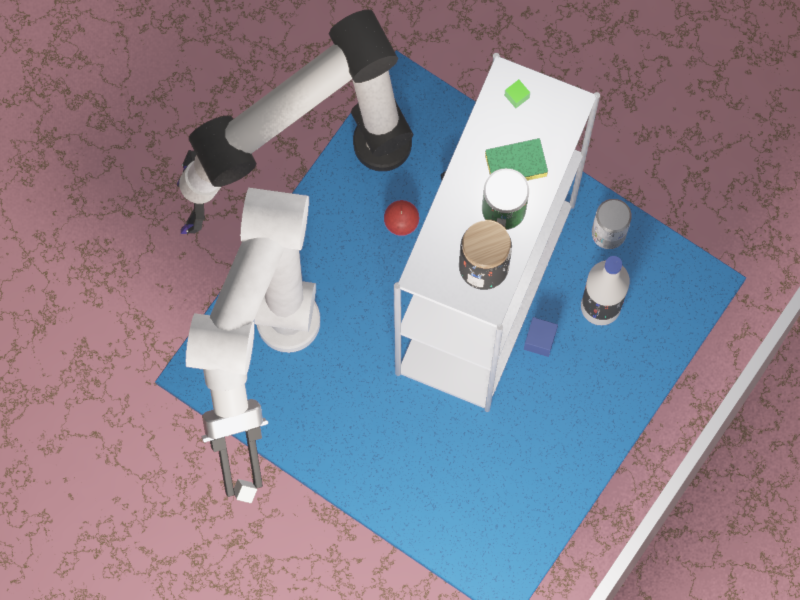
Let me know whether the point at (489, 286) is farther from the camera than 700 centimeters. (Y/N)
N.
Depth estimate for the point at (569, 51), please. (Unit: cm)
562
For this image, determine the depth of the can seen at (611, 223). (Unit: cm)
475
